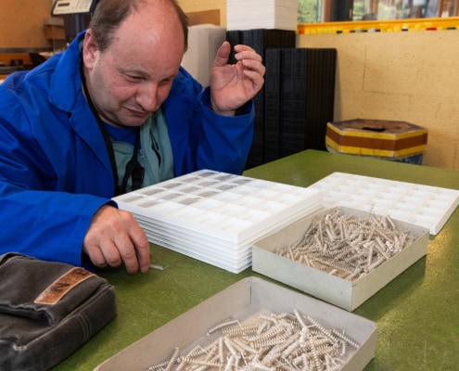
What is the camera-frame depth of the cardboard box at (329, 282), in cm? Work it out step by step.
Edges: (252, 269), (428, 233)
Physical size across the view ≈ 35.4 cm
Size in the image = √((428 − 252)² + (269 − 233)²) = 180 px
Focal length ≈ 430 px
Depth = focal length × physical size / size in the image = 430 × 35.4 / 180 = 84.6 cm
